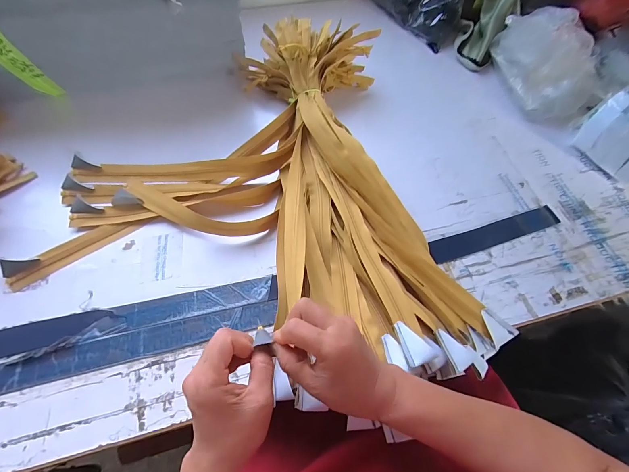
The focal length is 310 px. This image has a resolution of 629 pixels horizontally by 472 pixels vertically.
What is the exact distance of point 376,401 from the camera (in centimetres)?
28.3

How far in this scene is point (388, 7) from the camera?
772 mm

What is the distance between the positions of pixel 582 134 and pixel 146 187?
0.78m

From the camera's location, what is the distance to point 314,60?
58.5 cm

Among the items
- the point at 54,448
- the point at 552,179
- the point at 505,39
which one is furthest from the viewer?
the point at 505,39

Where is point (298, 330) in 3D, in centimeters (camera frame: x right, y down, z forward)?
(-1.4, 8.2, 26.9)

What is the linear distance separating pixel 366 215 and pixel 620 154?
46.6cm

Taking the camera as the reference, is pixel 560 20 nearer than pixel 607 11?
Yes

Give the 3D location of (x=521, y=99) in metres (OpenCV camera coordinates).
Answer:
(0.426, -0.281, 0.637)

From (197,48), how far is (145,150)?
236mm

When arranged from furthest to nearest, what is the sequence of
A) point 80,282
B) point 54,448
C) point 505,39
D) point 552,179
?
1. point 505,39
2. point 552,179
3. point 80,282
4. point 54,448

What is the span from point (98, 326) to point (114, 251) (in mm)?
113

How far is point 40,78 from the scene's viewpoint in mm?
560

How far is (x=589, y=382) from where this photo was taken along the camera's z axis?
0.65 meters

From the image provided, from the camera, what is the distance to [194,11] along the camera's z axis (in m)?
0.53

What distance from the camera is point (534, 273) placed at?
0.48m

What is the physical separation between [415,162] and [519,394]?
57.7 centimetres

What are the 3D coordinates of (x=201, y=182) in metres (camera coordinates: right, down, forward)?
(-0.198, -0.093, 0.543)

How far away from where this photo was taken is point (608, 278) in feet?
1.58

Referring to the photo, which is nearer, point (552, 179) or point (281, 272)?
point (281, 272)

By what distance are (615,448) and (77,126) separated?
1231mm

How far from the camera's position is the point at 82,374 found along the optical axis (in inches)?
15.69

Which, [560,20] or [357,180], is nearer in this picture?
[357,180]
